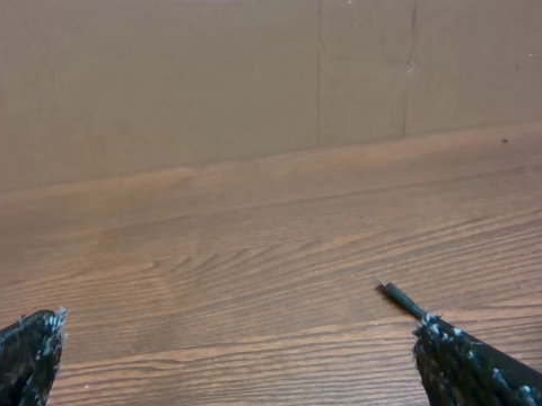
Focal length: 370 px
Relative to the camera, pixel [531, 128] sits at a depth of 25.0 in.
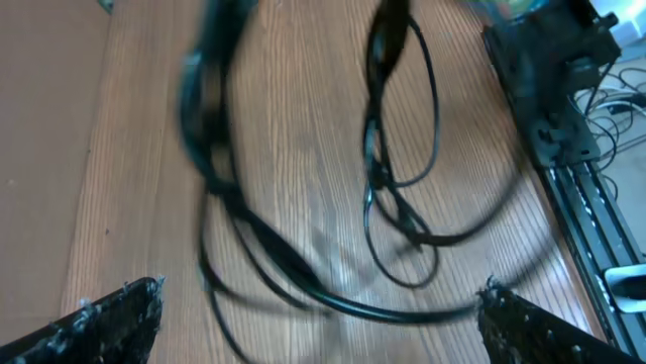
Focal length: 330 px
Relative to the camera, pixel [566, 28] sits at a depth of 12.7 in.
